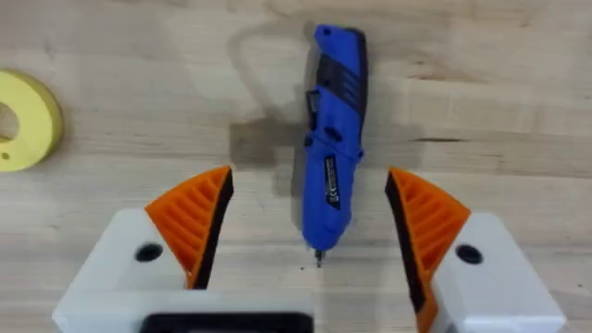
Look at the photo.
### the blue screwdriver how wide
Measure in centimeters.
Maybe 5.0 cm.

### The table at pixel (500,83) — depth? Measure in centimeters.
It's roughly 33.0 cm from the lens.

### In the real world, how long is the blue screwdriver? Measure in centimeters.
About 19.6 cm, I think.

### If I'm looking through this camera, how far away is the blue screwdriver? Measure in centimeters.
The depth is 29.0 cm.

